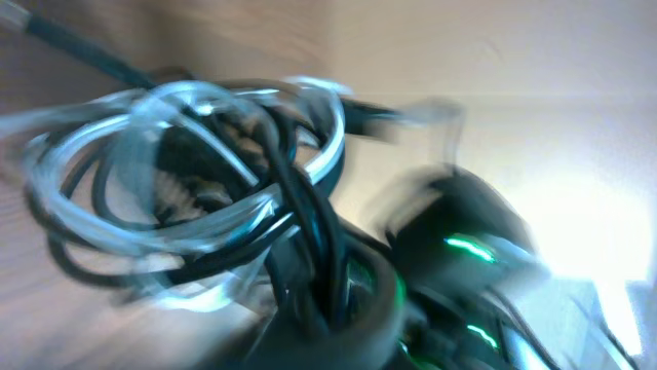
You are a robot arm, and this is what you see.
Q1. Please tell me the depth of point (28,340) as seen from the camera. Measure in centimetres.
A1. 20.1 centimetres.

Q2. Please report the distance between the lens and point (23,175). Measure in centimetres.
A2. 19.7 centimetres.

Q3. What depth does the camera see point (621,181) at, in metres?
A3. 0.691 metres.

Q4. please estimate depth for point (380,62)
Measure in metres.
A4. 0.739 metres.

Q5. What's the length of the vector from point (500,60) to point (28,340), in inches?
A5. 31.9 inches.

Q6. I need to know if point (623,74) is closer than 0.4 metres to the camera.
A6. No.

